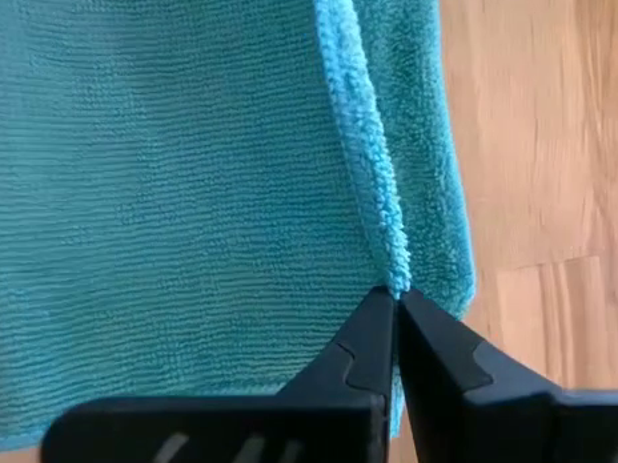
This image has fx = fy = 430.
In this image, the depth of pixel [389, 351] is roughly 7.0 centimetres.
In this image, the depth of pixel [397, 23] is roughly 13.5 centimetres.
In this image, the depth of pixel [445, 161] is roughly 13.3 centimetres.
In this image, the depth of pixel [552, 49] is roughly 14.8 centimetres.
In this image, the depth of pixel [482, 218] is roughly 14.7 centimetres.
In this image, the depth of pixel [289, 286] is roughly 12.8 centimetres.
